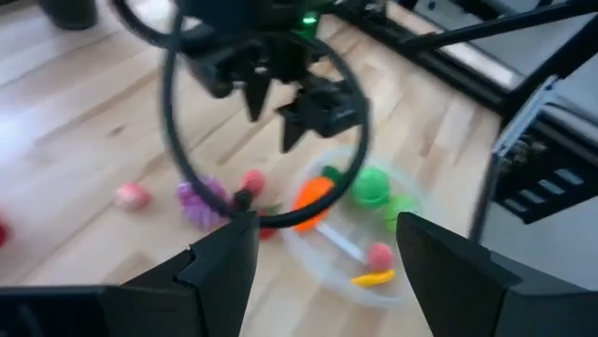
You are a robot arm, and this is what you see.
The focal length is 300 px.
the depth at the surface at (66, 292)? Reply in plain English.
Roughly 3.5 centimeters from the viewpoint.

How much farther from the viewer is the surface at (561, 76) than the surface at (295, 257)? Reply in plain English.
I'd say 14.5 centimeters.

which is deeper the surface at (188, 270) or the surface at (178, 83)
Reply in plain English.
I think the surface at (178, 83).

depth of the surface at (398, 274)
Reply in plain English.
Somewhere near 36.0 centimeters.

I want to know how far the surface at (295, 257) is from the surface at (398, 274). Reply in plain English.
I get 12.6 centimeters.

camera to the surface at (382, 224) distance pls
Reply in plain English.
39.2 centimeters.

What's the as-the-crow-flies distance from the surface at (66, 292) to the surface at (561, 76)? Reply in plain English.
That's roughly 66.2 centimeters.

